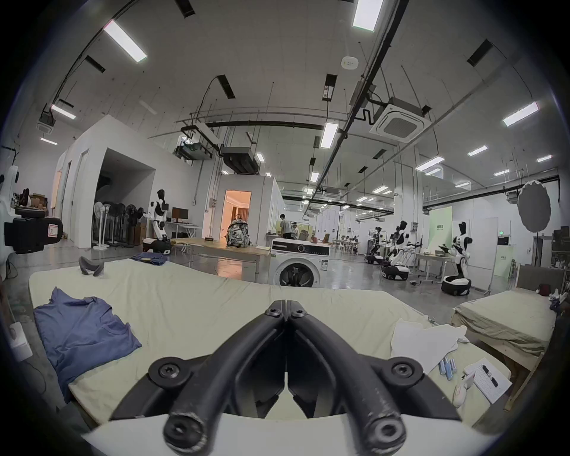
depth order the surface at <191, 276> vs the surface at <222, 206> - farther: surface at <222, 206>
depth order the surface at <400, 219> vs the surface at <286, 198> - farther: surface at <286, 198>
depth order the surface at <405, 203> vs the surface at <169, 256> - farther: surface at <405, 203>
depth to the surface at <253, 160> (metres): 6.00
